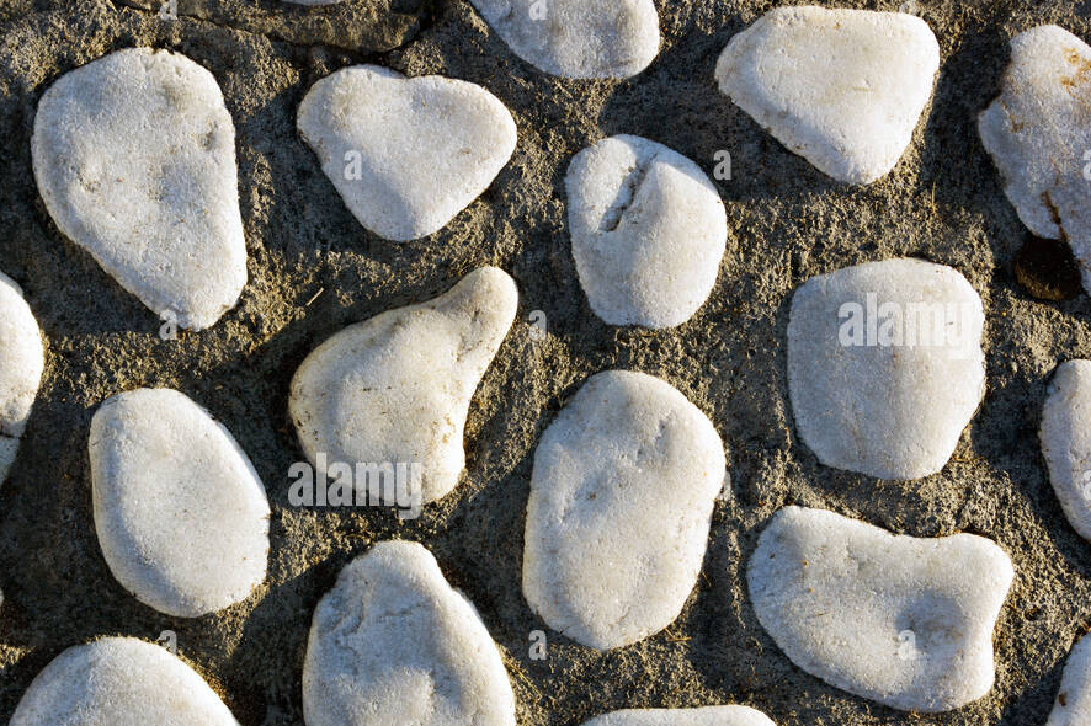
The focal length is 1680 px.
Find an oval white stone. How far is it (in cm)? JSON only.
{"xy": [621, 510], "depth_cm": 37.4}
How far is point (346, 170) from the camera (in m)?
0.374
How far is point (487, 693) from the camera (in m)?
0.372
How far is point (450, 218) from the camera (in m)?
0.377
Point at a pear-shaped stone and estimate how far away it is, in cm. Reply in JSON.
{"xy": [145, 180], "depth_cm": 36.8}
